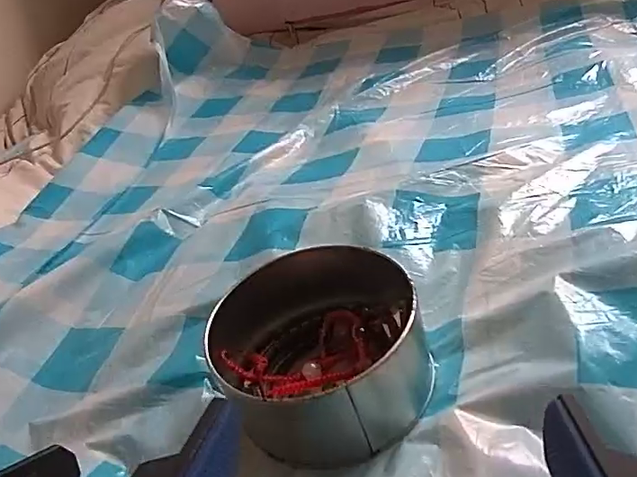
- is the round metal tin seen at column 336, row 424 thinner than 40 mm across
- no
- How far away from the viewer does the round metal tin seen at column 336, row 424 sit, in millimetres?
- roughly 212 mm
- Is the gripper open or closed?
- Open
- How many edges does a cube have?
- 12 edges
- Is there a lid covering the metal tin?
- No, the tin has no lid on it.
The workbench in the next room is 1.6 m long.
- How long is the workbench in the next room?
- 1.6 m
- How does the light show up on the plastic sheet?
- As bright, shiny glare
